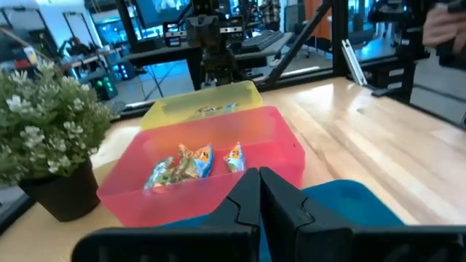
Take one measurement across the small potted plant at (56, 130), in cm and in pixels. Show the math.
Actual span ≈ 21.5 cm
Endpoints: (56, 70), (56, 218)
Span in the image = 218 - 70 = 148 px
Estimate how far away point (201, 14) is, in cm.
53.3
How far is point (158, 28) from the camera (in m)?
1.163
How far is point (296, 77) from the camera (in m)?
0.764
